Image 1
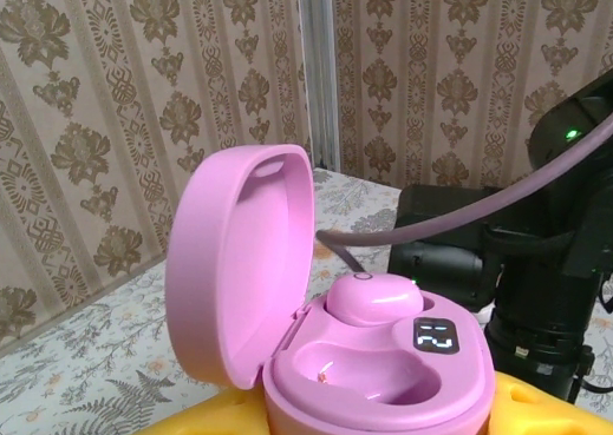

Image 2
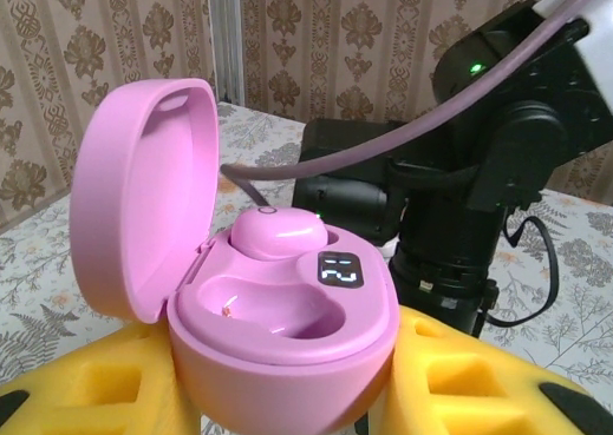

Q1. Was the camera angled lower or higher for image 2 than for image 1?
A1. Lower.

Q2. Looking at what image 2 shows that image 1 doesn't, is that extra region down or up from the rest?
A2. Down.

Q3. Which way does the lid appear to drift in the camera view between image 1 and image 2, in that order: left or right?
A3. Left.

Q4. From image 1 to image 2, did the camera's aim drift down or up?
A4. Down.

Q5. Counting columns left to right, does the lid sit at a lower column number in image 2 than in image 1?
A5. Yes.

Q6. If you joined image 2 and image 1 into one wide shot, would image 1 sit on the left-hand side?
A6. Yes.

